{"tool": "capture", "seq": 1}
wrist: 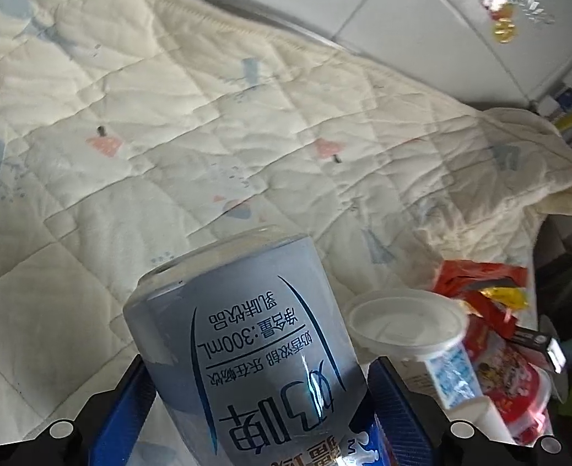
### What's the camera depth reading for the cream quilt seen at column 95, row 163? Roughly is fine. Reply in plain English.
The cream quilt seen at column 95, row 163 lies at roughly 20 centimeters from the camera.

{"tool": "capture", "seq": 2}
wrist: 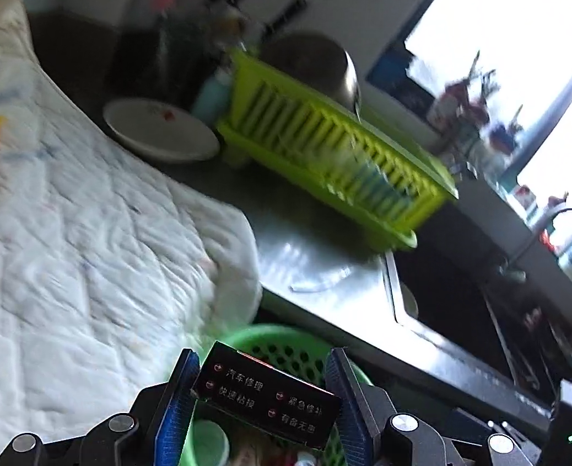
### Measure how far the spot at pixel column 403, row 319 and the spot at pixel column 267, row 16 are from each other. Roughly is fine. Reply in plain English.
The distance of the spot at pixel column 403, row 319 from the spot at pixel column 267, row 16 is about 68 centimeters.

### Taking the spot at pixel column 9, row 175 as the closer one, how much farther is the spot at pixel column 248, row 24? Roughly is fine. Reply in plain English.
The front-to-back separation from the spot at pixel column 9, row 175 back to the spot at pixel column 248, row 24 is 40 centimeters.

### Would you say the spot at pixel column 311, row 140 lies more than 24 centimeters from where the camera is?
Yes

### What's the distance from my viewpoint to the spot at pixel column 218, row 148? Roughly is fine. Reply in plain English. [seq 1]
The distance from the camera to the spot at pixel column 218, row 148 is 27 centimeters.

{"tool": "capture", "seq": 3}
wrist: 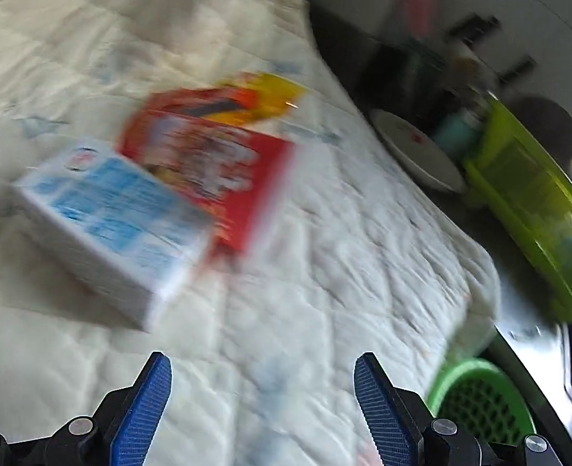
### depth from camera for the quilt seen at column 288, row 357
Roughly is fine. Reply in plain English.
Seen from the camera, the quilt seen at column 288, row 357 lies at a depth of 19 centimeters.

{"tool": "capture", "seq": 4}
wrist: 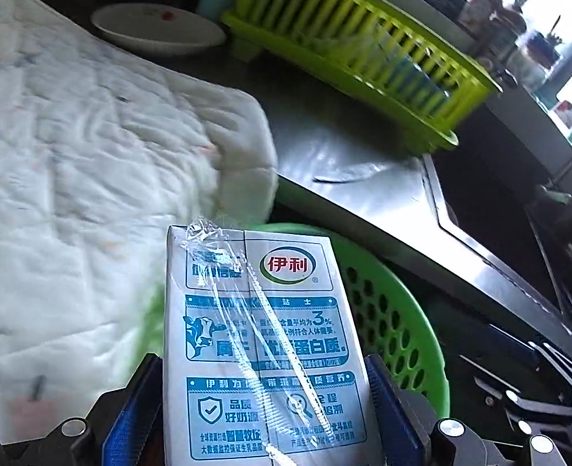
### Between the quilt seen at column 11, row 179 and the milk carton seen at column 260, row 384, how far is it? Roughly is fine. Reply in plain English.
A straight line from the milk carton seen at column 260, row 384 to the quilt seen at column 11, row 179 would be 21 centimeters long.

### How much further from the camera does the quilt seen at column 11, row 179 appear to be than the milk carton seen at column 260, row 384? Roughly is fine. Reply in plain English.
The difference in camera distance, the quilt seen at column 11, row 179 minus the milk carton seen at column 260, row 384, is 8 centimeters.

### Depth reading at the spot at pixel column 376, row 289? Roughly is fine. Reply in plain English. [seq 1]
Looking through the camera, the spot at pixel column 376, row 289 is about 29 centimeters away.

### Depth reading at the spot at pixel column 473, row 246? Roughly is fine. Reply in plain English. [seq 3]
From where the picture was taken, the spot at pixel column 473, row 246 is about 38 centimeters away.

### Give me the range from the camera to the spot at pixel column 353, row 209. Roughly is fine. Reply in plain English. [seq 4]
The estimated depth of the spot at pixel column 353, row 209 from the camera is 33 centimeters.

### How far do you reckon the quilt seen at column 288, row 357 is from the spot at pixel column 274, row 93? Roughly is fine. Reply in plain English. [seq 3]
Going straight from the quilt seen at column 288, row 357 to the spot at pixel column 274, row 93 covers 27 centimeters.

